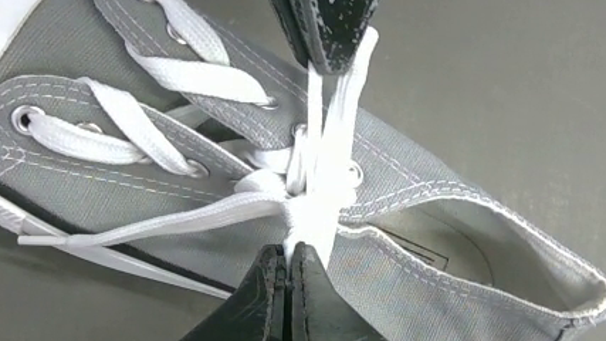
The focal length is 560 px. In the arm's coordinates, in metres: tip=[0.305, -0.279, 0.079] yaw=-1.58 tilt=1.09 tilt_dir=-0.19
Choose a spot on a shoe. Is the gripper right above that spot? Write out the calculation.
Shoe: pixel (58, 91)
Spot straight below the gripper: (238, 269)
Gap right in the picture ≈ -0.061 m
Gap up in the picture ≈ 0.045 m
Picture right, in the arm's axes = (cos(yaw), sin(yaw)) = (cos(-1.58), sin(-1.58)) = (-0.009, -1.000)
Picture up, in the arm's axes = (-sin(yaw), cos(yaw)) = (1.000, -0.009)
Move = gap right * picture right + gap up * picture up = -0.061 * (-0.009, -1.000) + 0.045 * (1.000, -0.009) = (0.046, 0.061) m
New position = tip + move = (0.305, -0.279) + (0.046, 0.061) = (0.351, -0.218) m
Length of the move = sqrt(0.046^2 + 0.061^2) = 0.076 m
Lined up (within 0.02 m)? 0.076 >= 0.02, so no
